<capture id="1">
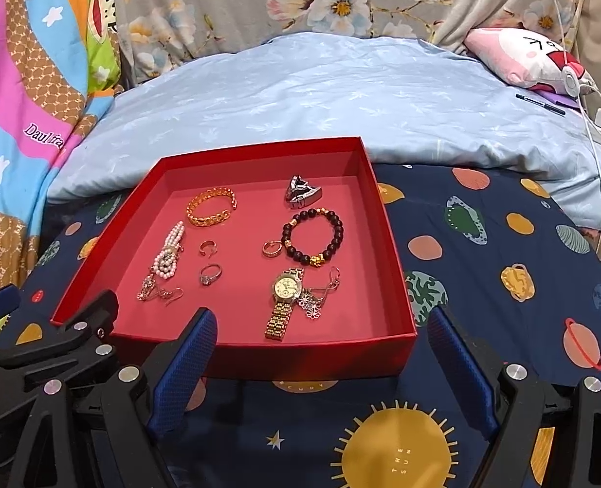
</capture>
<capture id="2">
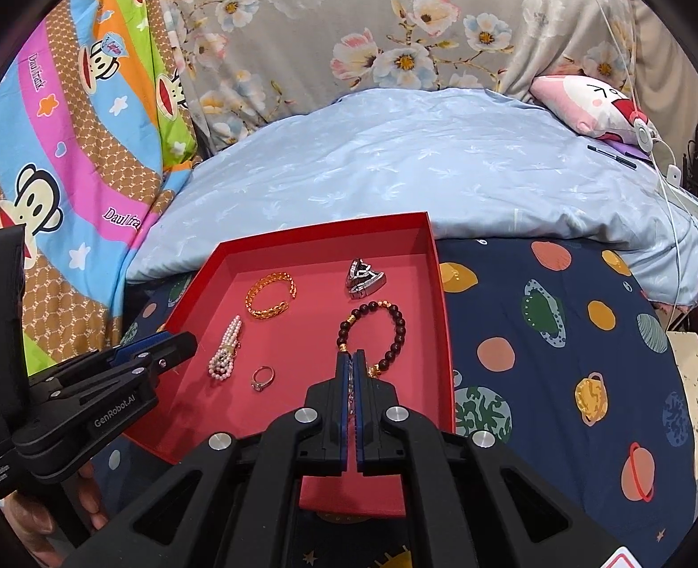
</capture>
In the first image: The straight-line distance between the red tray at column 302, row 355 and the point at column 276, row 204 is one hundred ninety-eight millimetres.
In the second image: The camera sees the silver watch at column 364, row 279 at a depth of two hundred fifty-six millimetres.
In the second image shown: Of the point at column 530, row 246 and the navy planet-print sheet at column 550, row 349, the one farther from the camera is the point at column 530, row 246.
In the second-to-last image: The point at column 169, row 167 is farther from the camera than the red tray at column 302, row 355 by one hundred ninety-three millimetres.
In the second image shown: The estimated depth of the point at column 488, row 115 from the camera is five hundred ninety-four millimetres.
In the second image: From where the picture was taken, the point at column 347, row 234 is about two hundred seventy-eight millimetres away.
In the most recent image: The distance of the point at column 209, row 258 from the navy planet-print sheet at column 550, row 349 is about three hundred forty-six millimetres.
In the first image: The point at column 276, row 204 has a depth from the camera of three hundred sixteen millimetres.
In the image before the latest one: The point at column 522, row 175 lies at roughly three hundred twenty millimetres from the camera.
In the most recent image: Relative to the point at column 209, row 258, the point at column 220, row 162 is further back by four hundred thirty-two millimetres.
